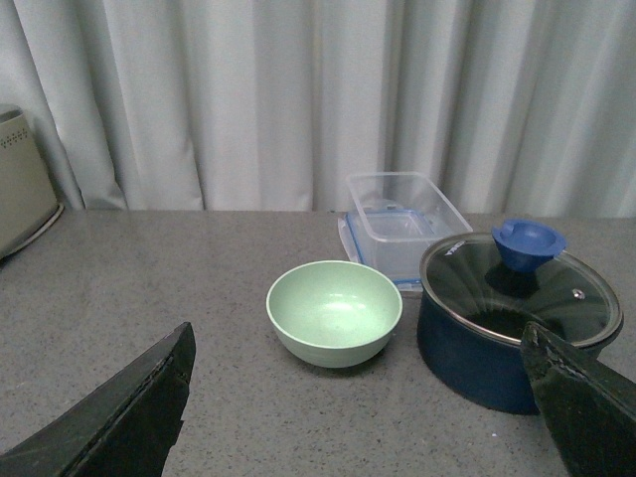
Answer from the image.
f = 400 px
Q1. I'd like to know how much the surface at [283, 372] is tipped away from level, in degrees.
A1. Approx. 0°.

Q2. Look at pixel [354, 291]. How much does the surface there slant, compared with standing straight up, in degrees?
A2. Approx. 29°.

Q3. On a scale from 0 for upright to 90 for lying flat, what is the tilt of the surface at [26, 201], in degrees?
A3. Approx. 4°.

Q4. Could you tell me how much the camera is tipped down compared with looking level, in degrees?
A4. Approx. 30°.

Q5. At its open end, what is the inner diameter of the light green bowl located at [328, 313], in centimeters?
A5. Approx. 12.9 centimetres.

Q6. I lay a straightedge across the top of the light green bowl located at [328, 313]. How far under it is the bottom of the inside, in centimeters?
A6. Approx. 5.3 centimetres.

